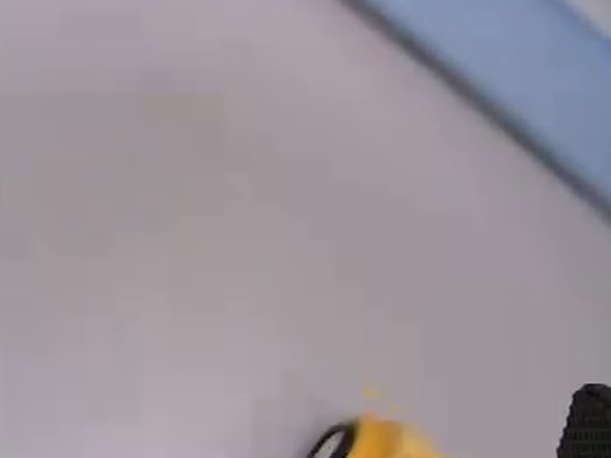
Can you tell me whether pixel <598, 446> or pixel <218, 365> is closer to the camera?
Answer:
Pixel <598, 446>.
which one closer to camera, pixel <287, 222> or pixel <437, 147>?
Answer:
Pixel <287, 222> is nearer.
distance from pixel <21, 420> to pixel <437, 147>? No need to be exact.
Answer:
Around 30 centimetres.
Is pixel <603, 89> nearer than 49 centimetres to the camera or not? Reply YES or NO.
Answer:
NO
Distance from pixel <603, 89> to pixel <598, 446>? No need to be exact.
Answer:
Roughly 59 centimetres.
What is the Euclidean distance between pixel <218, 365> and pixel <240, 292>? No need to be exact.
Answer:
roughly 4 centimetres
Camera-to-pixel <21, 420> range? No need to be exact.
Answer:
Estimated at 21 centimetres.
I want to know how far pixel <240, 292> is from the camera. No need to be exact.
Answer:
I'd say 29 centimetres.
